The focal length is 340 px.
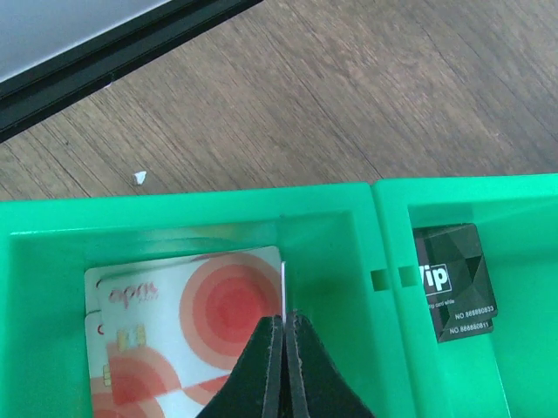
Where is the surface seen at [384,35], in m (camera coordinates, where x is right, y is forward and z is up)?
(0.076, 0.252, 0.132)

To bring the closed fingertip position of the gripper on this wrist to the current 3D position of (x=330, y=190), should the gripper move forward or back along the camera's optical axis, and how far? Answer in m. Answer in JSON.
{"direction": "forward", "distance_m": 0.023}

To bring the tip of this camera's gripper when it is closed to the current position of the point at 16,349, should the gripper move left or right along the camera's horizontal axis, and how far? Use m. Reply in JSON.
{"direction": "left", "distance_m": 0.069}

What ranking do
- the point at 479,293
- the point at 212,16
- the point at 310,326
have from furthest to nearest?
the point at 212,16 → the point at 479,293 → the point at 310,326

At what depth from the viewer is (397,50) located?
0.251 meters

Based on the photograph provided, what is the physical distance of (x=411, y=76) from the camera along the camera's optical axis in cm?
24.9

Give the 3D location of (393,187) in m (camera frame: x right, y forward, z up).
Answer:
(0.040, 0.123, 0.009)

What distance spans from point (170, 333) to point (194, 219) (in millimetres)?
76

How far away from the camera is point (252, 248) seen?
169 millimetres

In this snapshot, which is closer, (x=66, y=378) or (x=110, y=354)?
(x=66, y=378)

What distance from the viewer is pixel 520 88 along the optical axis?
0.912 feet

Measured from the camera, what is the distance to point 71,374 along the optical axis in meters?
0.124

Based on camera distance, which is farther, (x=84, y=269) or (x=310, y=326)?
(x=84, y=269)

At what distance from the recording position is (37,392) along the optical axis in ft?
0.317

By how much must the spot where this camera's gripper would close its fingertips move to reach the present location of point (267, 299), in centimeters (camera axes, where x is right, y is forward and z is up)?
(-0.8, 7.2, -0.8)

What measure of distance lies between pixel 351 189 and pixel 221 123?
10.9cm

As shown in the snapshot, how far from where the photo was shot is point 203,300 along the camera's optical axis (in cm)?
16.0

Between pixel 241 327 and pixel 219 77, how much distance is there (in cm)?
14.5

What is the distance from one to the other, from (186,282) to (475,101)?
0.248 metres

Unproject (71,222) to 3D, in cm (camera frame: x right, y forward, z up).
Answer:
(-5.8, 9.4, -0.3)

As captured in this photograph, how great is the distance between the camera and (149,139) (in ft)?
0.609

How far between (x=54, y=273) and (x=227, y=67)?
0.152 metres

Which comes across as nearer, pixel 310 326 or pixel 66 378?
pixel 310 326

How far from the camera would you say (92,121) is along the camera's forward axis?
180 mm

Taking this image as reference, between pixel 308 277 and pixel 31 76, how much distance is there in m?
0.207

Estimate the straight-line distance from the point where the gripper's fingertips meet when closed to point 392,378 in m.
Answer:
0.040

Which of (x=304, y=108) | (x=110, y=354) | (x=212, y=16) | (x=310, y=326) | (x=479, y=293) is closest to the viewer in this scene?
(x=310, y=326)
